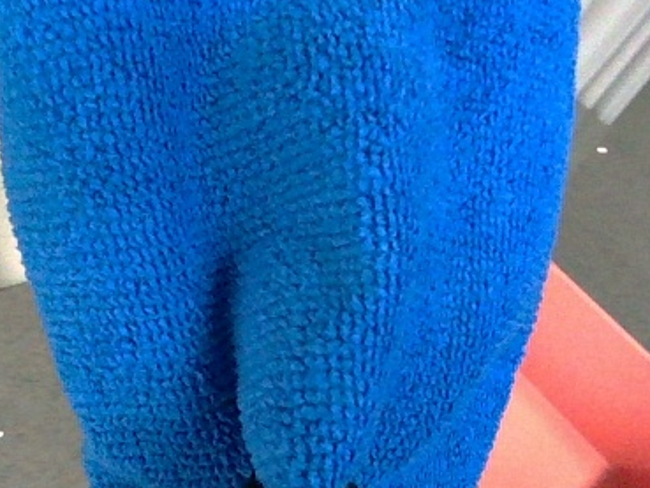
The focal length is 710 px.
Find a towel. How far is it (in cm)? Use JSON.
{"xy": [288, 125], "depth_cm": 9.6}
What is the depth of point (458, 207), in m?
0.109
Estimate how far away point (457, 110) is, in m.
0.110
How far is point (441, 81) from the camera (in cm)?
10.7
